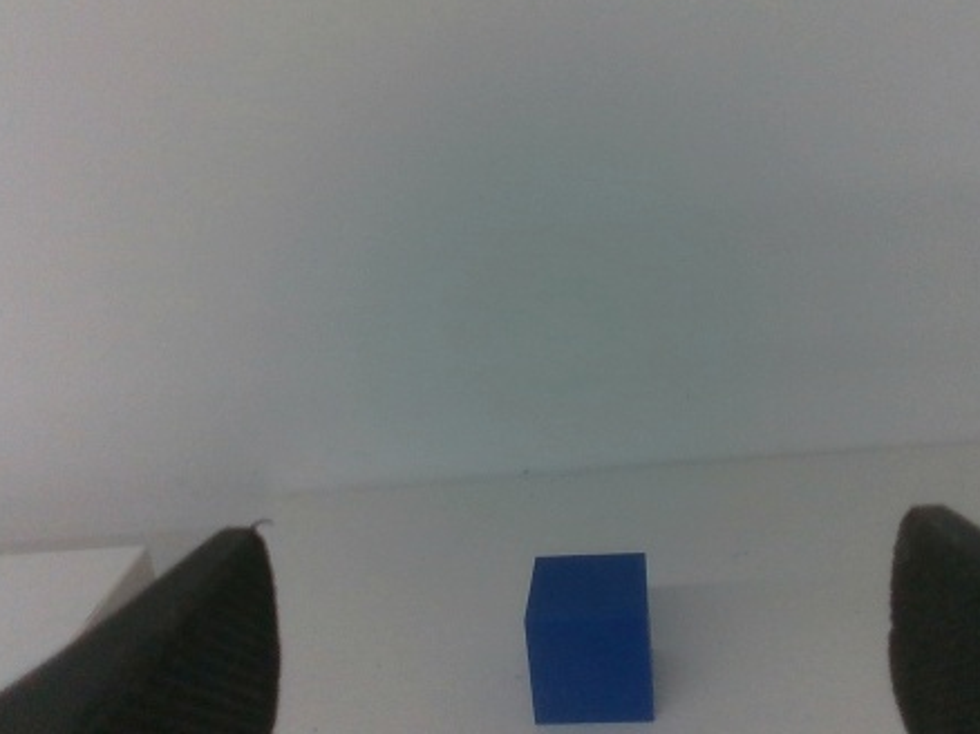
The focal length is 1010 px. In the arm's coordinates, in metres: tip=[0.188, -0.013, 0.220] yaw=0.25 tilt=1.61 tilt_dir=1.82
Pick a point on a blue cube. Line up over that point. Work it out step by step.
Blue cube: pixel (589, 636)
Going straight down, the gripper lands: below the picture
Gap right in the picture ≈ 0.003 m
Gap up in the picture ≈ 0.248 m
Picture right, in the arm's axes = (cos(yaw), sin(yaw)) = (cos(0.25), sin(0.25)) = (0.969, 0.247)
Picture up, in the arm's axes = (-sin(yaw), cos(yaw)) = (-0.247, 0.969)
Move = gap right × picture right + gap up × picture up = 0.003 × (0.969, 0.247) + 0.248 × (-0.247, 0.969) = (-0.058, 0.241) m
Target = tip + move = (0.188, -0.013) + (-0.058, 0.241) = (0.130, 0.228) m
Distance to move = √((-0.058)² + 0.241²) = 0.248 m
Lined up before the move (within 0.02 m)? 0.248 ≥ 0.02, so no
